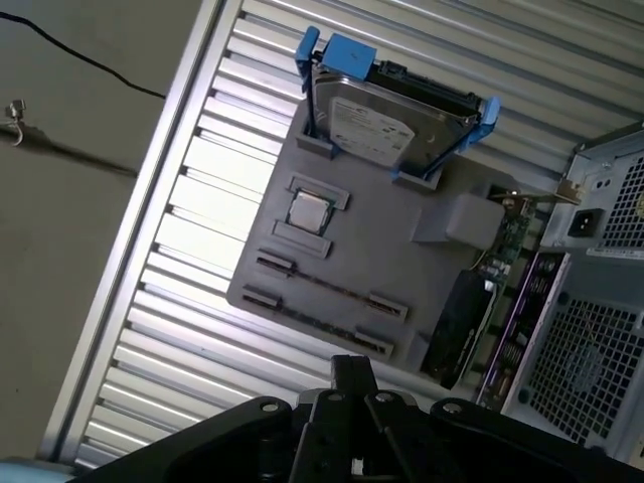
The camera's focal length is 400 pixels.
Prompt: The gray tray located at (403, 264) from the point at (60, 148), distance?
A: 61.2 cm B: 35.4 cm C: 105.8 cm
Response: C

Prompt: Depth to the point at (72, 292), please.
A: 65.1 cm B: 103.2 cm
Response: B

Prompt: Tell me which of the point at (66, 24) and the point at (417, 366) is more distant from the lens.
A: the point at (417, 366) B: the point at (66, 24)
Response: B

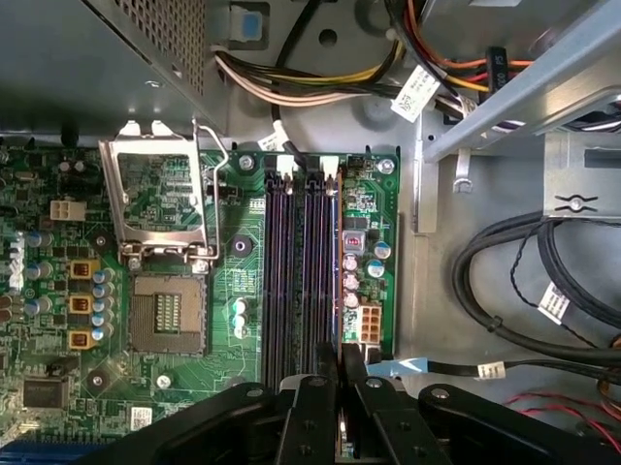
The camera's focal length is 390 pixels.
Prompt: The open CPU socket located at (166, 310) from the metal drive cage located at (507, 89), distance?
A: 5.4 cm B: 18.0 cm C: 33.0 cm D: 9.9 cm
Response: B

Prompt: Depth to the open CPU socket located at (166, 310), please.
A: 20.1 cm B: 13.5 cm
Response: A

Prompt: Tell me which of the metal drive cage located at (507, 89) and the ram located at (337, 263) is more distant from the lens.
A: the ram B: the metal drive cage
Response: A

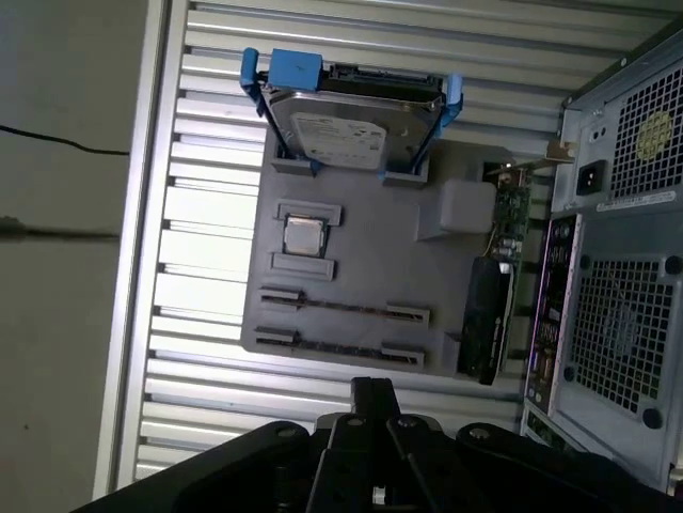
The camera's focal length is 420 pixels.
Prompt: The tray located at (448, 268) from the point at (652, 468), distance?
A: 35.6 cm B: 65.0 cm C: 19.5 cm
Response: C

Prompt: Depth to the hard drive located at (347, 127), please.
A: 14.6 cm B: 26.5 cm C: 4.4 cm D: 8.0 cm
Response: B

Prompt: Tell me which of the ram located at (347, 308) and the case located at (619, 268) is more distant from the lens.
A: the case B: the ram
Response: B

